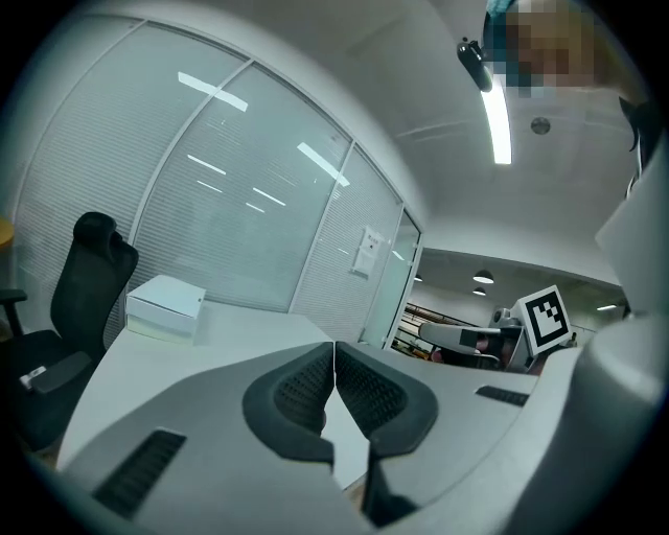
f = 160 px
<question>What's the camera's distance to the spot at column 250, row 332?
a: 2.3 feet
b: 4.1 feet</question>
<answer>a: 2.3 feet</answer>
<question>Range to the spot at column 467, row 238?
a: 3.6 feet
b: 7.6 feet</question>
<answer>b: 7.6 feet</answer>
<question>Along the viewing direction, how far away is the spot at column 401, row 150?
a: 9.8 feet
b: 6.2 feet</question>
<answer>b: 6.2 feet</answer>
<question>Find the depth of the spot at column 313, row 308.
a: 4.5 feet
b: 2.2 feet
c: 1.1 feet</question>
<answer>a: 4.5 feet</answer>
